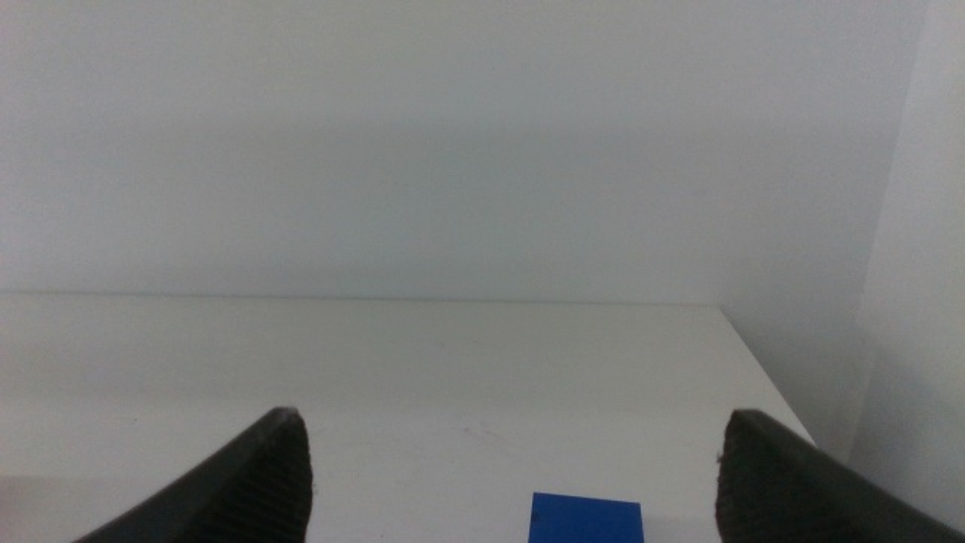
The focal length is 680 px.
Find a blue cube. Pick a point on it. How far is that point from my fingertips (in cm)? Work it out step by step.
Where the fingertips would meet: at (514, 458), depth ≈ 11.9 cm
Blue cube: at (587, 518), depth ≈ 32.8 cm
Forward = object depth - fingertip depth = 32.8 - 11.9 = 20.9 cm
Right of the fingertips ≈ 4.8 cm
Down from the fingertips ≈ 8.5 cm
Distance = √(forward² + right² + down²) = √(20.9² + 4.8² + 8.5²) = 23.1 cm
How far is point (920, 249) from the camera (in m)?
0.569
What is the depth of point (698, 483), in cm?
40.7
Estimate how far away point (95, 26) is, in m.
0.595
